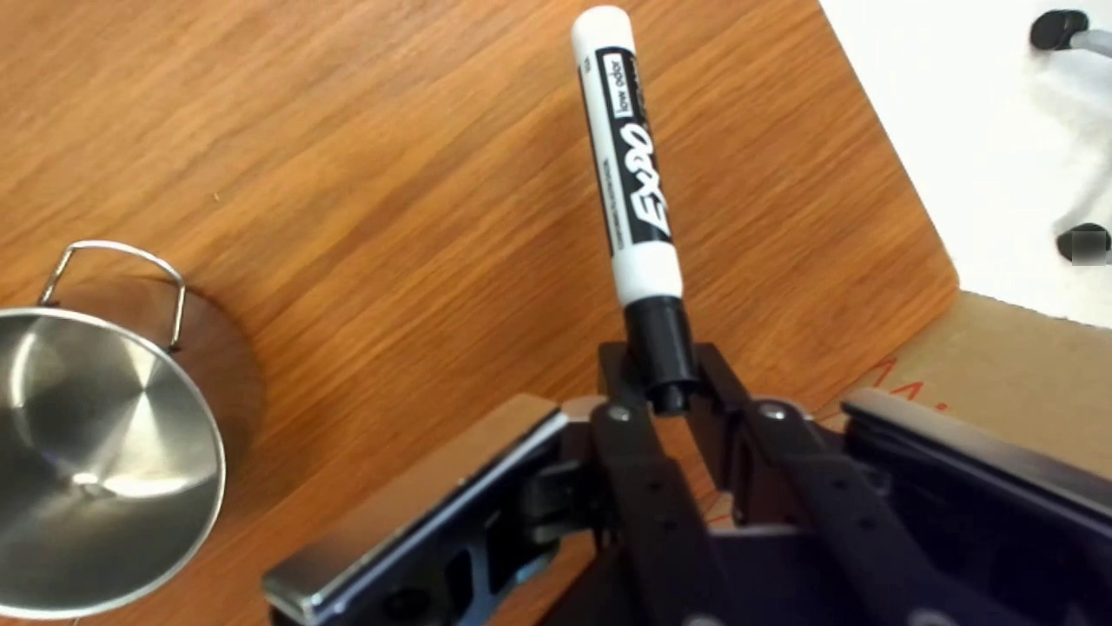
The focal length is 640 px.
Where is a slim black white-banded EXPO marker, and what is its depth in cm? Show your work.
Position in the image: (635, 205)
Edges: (604, 216), (667, 204)
Span in the image = sqrt((667 - 604)^2 + (216 - 204)^2) = 64 px
Actual span ≈ 1.8 cm
Depth = focal length * actual span / span in the image = 640 * 1.8 / 64 = 18.0 cm
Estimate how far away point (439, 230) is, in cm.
26.3
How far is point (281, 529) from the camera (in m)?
0.28
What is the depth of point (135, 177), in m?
0.24
